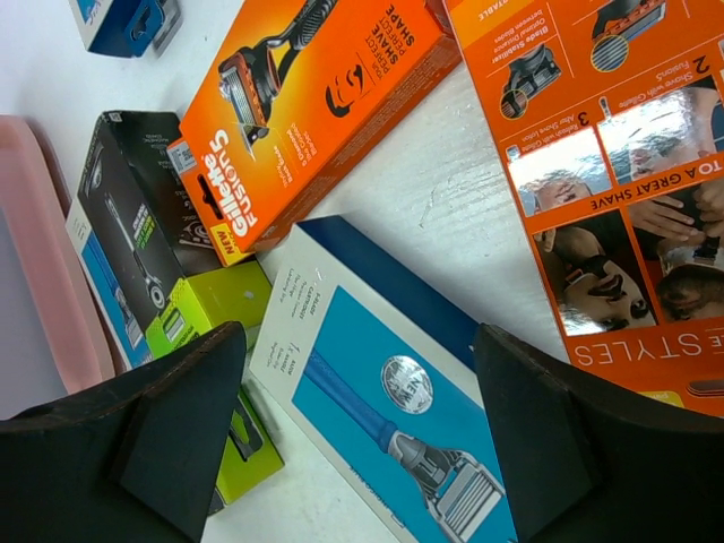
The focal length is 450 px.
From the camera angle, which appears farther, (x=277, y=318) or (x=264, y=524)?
(x=264, y=524)

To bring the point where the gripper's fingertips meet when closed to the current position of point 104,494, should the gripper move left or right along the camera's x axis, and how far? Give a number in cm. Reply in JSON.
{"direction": "left", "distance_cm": 3.8}

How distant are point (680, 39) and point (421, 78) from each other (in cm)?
9.2

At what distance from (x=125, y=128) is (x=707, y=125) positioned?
320 mm

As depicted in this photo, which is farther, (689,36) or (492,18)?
(492,18)

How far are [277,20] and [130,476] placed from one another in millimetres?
214

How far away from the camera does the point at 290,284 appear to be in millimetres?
241

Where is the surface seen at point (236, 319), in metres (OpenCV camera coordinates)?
(-0.076, 0.031, 0.278)

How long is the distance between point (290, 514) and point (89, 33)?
40.4 centimetres

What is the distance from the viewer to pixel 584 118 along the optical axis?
0.142m

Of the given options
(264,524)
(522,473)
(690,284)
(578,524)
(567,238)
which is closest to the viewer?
(578,524)

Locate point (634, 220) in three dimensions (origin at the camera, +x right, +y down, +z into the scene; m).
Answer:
(0.087, -0.016, 0.140)

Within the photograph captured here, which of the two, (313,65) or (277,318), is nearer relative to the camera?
(313,65)

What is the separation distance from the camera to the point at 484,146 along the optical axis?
0.192m

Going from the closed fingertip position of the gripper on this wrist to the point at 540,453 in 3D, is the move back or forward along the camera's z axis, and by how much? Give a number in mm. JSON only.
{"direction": "back", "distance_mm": 58}

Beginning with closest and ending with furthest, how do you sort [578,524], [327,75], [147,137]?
[578,524]
[327,75]
[147,137]

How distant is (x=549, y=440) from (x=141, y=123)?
32.8cm

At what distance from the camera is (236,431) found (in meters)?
0.335

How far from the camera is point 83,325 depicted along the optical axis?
506 mm

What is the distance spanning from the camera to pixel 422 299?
212 millimetres

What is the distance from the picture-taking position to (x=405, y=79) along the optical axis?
184mm

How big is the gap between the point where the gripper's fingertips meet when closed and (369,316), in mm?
60

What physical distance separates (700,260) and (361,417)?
0.525 feet

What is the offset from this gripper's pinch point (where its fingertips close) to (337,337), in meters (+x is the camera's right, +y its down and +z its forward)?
(-0.008, 0.015, 0.077)

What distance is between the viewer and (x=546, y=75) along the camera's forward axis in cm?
14.7

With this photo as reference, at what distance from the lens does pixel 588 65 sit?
138 mm

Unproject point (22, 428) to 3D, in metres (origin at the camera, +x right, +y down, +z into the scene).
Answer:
(-0.046, 0.022, 0.061)
